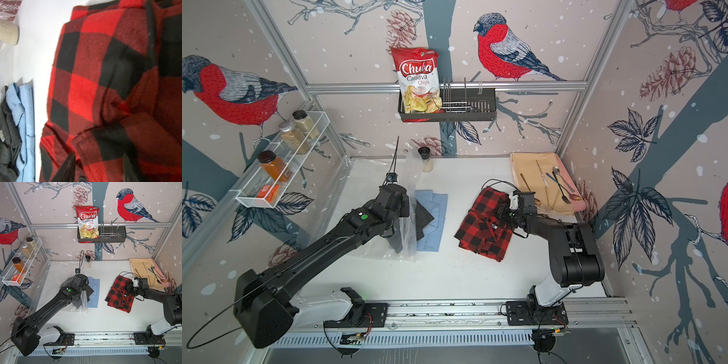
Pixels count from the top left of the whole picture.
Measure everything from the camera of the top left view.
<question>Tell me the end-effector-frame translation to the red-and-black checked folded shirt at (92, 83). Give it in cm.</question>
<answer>0.4 cm to the left / 5.4 cm up / 2.7 cm forward</answer>
